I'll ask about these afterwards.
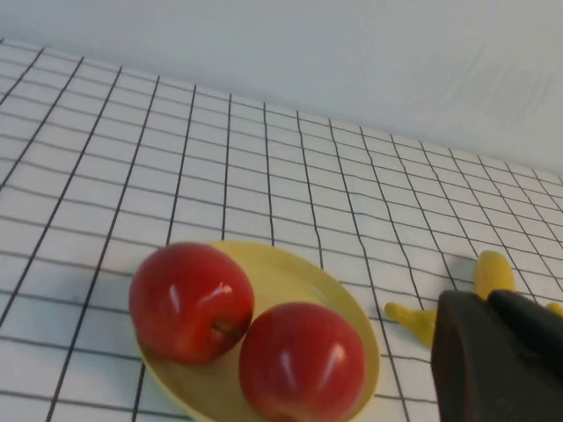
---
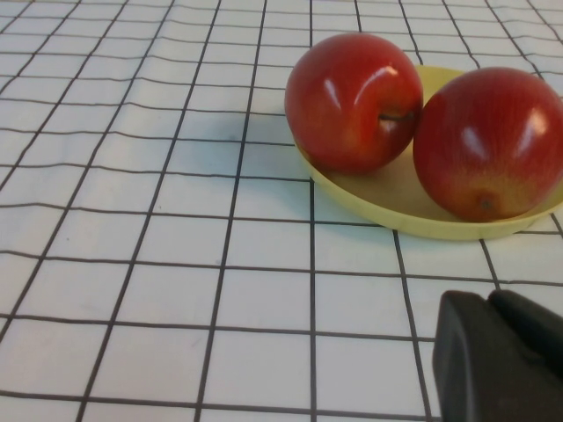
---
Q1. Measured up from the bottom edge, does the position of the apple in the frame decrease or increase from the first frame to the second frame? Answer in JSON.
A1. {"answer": "increase"}

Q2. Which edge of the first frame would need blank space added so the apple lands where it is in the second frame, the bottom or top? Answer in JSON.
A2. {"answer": "bottom"}

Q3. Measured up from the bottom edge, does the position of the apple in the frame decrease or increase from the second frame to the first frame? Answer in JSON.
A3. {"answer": "decrease"}

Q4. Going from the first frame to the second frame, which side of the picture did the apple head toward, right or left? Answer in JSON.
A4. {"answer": "right"}

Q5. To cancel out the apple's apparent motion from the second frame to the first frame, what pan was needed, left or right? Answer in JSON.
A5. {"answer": "left"}

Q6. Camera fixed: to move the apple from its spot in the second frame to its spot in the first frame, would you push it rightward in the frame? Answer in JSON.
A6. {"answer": "no"}

